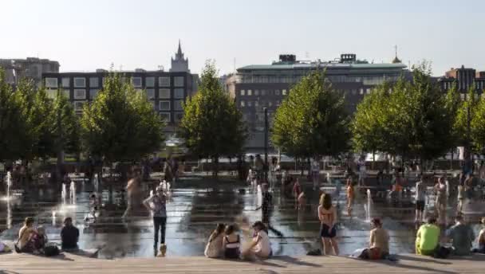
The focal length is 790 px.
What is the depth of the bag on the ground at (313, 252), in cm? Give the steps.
Endpoints: (306, 253), (321, 252)
True size ≈ 37.1 cm
Size in pixels = √((321 - 306)² + (253 - 252)²) = 15 px
Depth = focal length · true size / size in pixels = 790 · 37.1 / 15 = 1953.9 cm
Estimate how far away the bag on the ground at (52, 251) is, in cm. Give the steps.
Endpoints: (43, 250), (60, 250)
True size ≈ 39.9 cm
Size in pixels = 60 - 43 = 17 px
Depth = focal length · true size / size in pixels = 790 · 39.9 / 17 = 1854.2 cm
